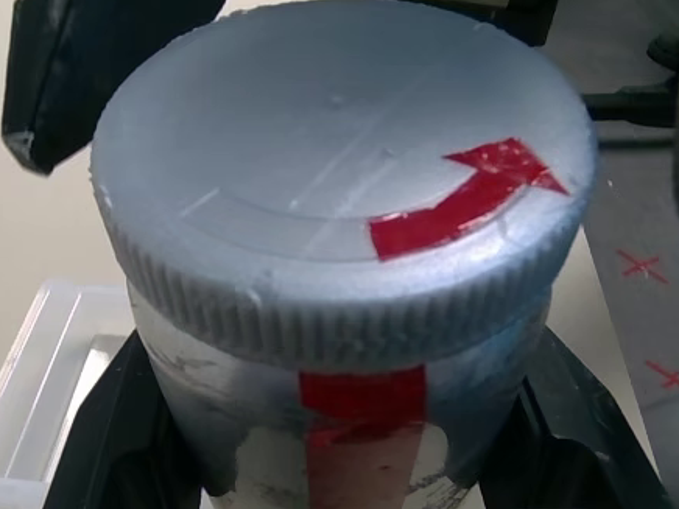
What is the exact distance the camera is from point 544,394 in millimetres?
89

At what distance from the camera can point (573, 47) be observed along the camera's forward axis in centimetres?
182.5

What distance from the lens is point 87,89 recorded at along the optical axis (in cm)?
9.6

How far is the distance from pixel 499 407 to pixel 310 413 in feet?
0.09

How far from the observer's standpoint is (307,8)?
0.277 ft

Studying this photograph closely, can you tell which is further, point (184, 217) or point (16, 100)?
point (16, 100)

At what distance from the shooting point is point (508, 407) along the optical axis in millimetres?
86

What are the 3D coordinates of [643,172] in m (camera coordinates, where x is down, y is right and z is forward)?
(-0.194, 0.718, 1.524)

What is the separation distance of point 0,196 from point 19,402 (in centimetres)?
14.7

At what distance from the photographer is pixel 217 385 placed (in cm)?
6.7

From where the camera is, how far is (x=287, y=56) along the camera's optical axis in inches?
3.05

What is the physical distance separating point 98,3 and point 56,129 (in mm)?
21

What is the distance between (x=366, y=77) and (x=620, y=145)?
167.9 cm

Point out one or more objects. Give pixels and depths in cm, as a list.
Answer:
- round grey cap (338,179): 6.4 cm

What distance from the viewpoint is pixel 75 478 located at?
7.4cm

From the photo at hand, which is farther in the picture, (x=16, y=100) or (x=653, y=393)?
(x=653, y=393)

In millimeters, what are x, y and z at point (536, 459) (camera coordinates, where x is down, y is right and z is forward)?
(28, 27, 85)

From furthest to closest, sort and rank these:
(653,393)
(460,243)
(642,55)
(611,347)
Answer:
(642,55) > (653,393) > (611,347) > (460,243)
